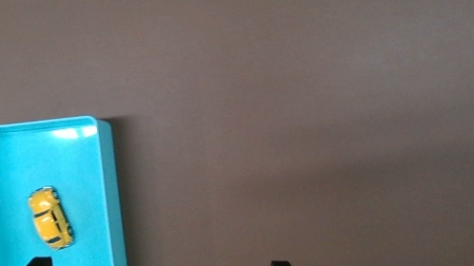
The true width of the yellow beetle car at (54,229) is 5.0 cm.
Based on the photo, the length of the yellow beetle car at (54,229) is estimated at 11.1 cm.
